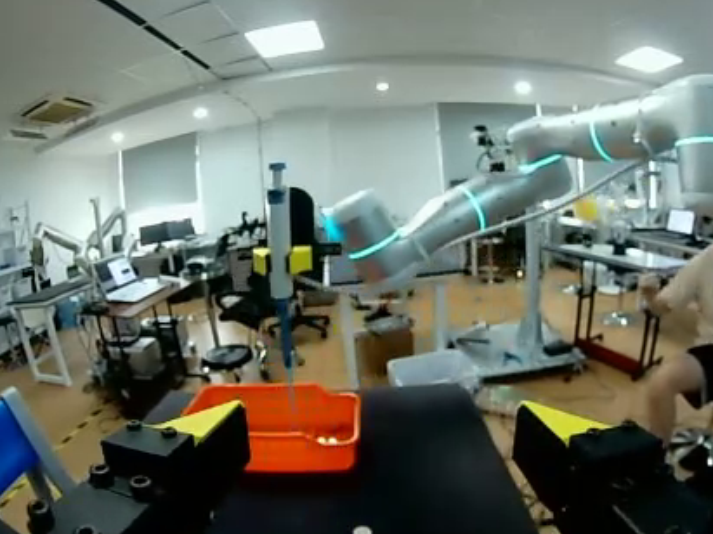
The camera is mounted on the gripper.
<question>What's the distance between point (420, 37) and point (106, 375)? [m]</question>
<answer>3.94</answer>
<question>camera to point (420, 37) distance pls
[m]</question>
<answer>2.89</answer>
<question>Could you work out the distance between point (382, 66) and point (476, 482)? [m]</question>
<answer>3.80</answer>
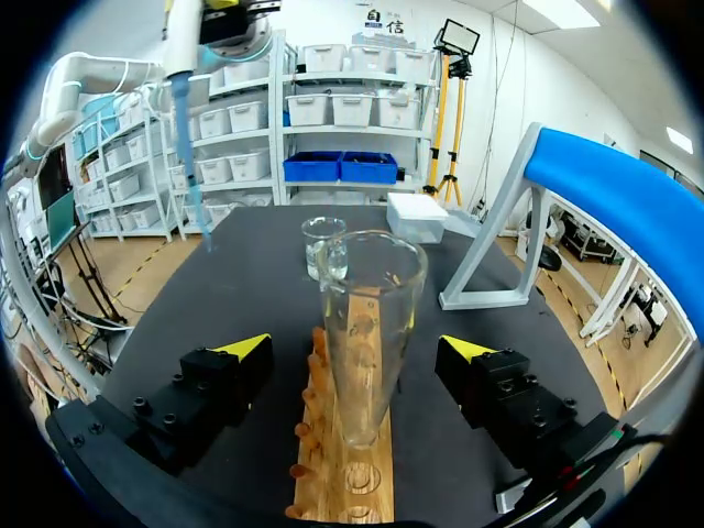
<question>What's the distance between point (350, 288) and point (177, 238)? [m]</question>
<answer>2.72</answer>
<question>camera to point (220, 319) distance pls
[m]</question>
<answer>0.27</answer>
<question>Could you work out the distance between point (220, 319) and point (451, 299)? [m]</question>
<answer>0.32</answer>
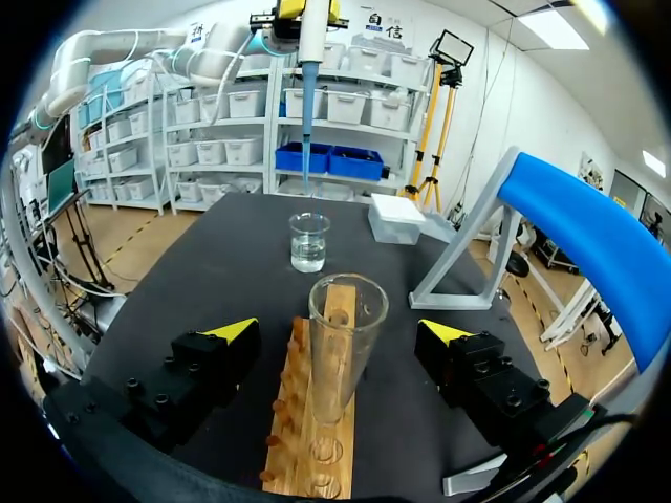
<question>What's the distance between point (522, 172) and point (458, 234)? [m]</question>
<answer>0.12</answer>
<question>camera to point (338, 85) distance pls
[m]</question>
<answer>1.65</answer>
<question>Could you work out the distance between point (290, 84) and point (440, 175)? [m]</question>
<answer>1.79</answer>
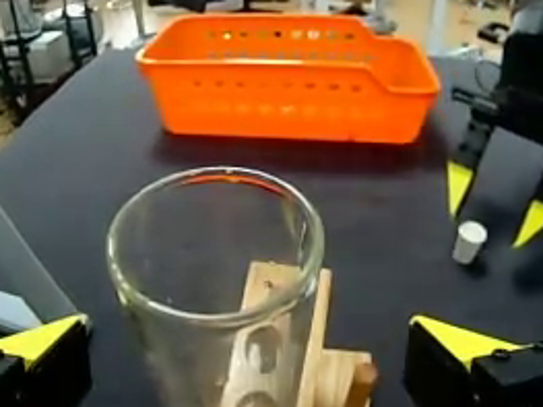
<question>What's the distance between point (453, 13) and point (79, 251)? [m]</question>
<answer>4.01</answer>
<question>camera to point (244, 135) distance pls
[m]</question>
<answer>0.44</answer>
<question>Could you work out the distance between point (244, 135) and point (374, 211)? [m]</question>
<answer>0.16</answer>
